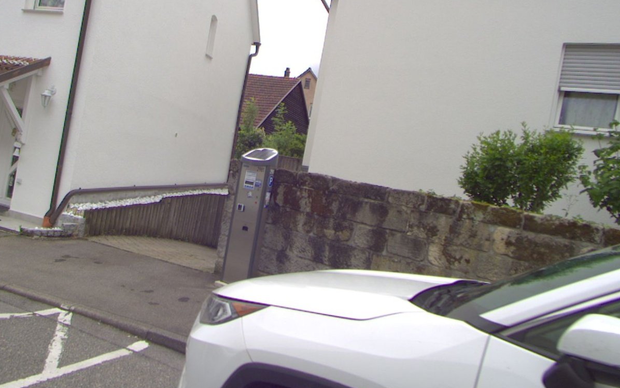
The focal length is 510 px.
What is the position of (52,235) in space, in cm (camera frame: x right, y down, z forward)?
(-421, 66, 789)

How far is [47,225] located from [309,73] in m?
35.8

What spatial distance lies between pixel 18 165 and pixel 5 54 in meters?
2.18

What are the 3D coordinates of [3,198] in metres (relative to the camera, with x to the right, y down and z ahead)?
(-6.12, 0.11, 9.50)

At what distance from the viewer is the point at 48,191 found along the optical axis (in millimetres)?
8884

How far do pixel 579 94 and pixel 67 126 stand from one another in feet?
26.9

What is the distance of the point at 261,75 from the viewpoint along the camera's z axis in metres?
32.9

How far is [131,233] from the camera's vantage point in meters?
9.82

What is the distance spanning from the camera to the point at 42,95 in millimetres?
8743

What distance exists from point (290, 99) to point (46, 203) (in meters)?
23.5

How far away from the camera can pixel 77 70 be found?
8.63 meters

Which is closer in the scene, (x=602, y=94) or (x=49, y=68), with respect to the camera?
(x=602, y=94)

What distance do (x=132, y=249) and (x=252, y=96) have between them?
2314 cm

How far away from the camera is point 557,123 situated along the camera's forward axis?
25.9 ft

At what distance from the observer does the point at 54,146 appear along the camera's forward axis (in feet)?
29.1

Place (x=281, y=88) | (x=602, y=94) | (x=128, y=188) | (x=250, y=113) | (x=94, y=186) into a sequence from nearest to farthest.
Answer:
(x=602, y=94) < (x=94, y=186) < (x=128, y=188) < (x=250, y=113) < (x=281, y=88)

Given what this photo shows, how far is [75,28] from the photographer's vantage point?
29.0 ft

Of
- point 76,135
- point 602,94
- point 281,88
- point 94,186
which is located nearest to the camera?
point 602,94

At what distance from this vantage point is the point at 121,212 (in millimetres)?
9336

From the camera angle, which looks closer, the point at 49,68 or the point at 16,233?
the point at 16,233

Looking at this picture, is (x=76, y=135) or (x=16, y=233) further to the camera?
(x=76, y=135)

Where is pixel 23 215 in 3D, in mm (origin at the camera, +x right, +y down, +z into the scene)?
(-5385, 402, 8985)

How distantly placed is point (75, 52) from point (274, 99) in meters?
21.5
